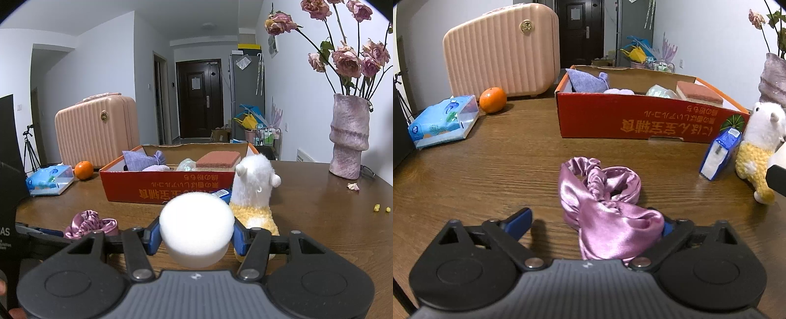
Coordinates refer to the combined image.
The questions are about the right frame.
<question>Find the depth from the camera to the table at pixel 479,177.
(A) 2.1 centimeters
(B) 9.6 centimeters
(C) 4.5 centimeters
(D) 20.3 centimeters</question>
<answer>(D)</answer>
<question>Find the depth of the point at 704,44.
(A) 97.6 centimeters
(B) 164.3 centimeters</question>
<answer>(A)</answer>
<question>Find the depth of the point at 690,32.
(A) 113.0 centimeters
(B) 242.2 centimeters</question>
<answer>(A)</answer>
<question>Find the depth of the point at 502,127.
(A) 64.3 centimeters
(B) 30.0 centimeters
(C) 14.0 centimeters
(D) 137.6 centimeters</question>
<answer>(B)</answer>
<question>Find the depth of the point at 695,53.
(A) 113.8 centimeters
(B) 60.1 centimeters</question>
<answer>(A)</answer>
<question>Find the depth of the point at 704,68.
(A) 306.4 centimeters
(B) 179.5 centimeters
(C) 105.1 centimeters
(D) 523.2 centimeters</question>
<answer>(C)</answer>
